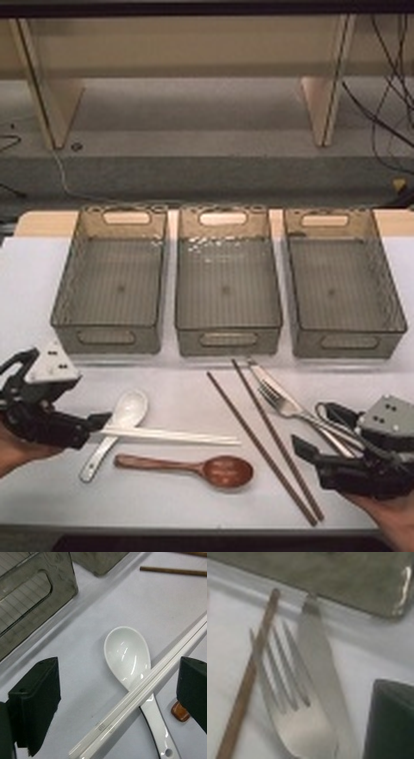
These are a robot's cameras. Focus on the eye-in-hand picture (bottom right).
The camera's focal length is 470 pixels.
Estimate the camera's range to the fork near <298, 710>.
~21.0 cm
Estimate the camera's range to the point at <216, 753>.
~20.0 cm
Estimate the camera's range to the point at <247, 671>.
~23.5 cm
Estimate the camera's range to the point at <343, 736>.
~20.7 cm
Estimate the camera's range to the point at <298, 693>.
~21.8 cm
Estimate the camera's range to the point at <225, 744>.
~20.1 cm
